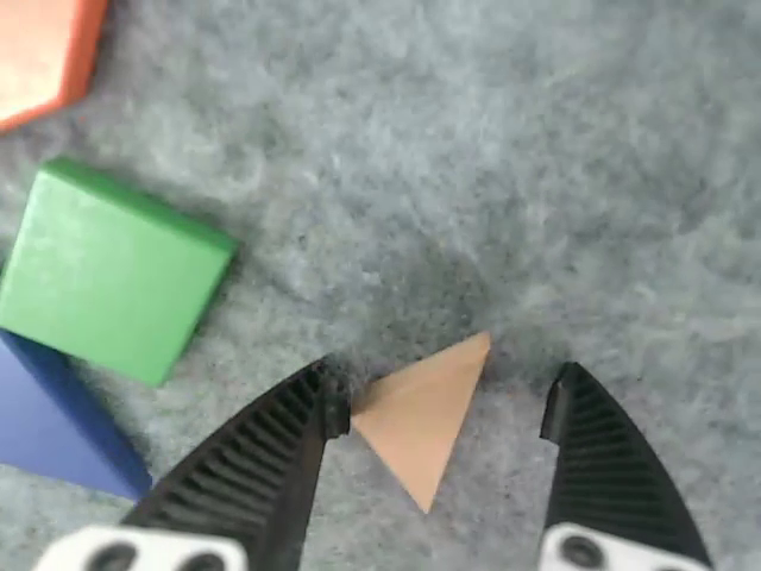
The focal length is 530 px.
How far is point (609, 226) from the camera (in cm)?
10.9
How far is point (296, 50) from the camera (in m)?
0.096
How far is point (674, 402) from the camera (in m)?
0.126
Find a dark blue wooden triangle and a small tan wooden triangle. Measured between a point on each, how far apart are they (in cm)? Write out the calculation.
Dark blue wooden triangle: pixel (52, 435), depth ≈ 12.1 cm
Small tan wooden triangle: pixel (422, 420), depth ≈ 11.9 cm
Gap in the image plane ≈ 8.3 cm
Depth gap = 12.1 - 11.9 = 0.2 cm
Distance = sqrt(gap in the image plane^2 + depth gap^2) = sqrt(8.3^2 + 0.2^2) = 8.3 cm
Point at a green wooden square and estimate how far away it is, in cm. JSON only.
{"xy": [113, 274], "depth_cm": 10.3}
